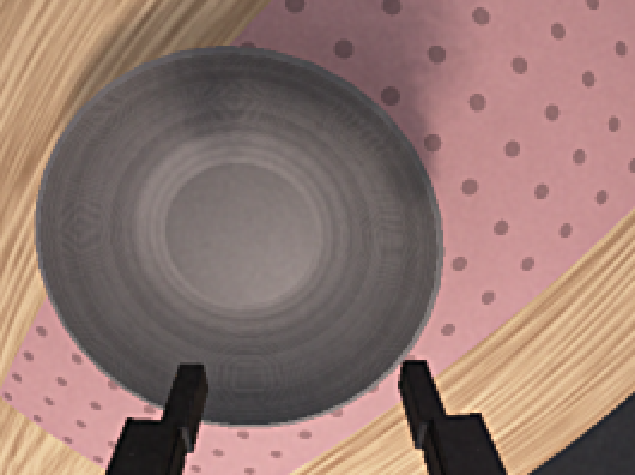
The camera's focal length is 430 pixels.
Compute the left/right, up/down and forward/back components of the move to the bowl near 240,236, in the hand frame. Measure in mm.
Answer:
30 millimeters to the left, 11 millimeters up, 95 millimeters forward
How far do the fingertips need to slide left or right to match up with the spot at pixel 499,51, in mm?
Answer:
95 millimeters to the right
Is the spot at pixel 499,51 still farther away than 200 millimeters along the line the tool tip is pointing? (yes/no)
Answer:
no
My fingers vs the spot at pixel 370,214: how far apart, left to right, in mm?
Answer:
32 millimeters to the right
